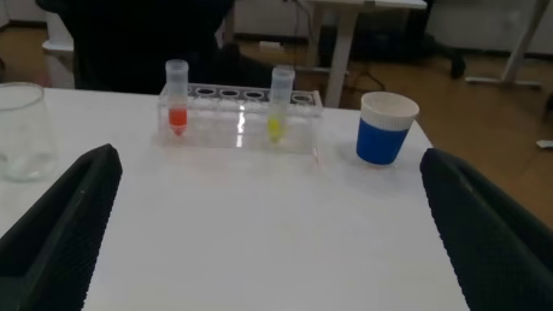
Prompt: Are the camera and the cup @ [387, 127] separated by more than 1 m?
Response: No.

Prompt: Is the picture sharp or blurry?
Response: The picture is somewhat soft and blurry, especially in the background.

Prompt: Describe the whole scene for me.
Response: A white table holds a clear plastic rack with two tubes in it, one containing something red and the other something yellow. A clear glass container stands to the left, and a white cup with a blue band stands to the right. Dark gripper fingers reach in from both sides, and a brown floor and table legs are visible behind.

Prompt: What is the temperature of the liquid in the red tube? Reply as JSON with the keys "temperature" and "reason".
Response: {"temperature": null, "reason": "The photo can't show how warm or cold the tube's contents are."}

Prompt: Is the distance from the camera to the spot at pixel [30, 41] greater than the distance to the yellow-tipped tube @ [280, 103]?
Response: Yes.

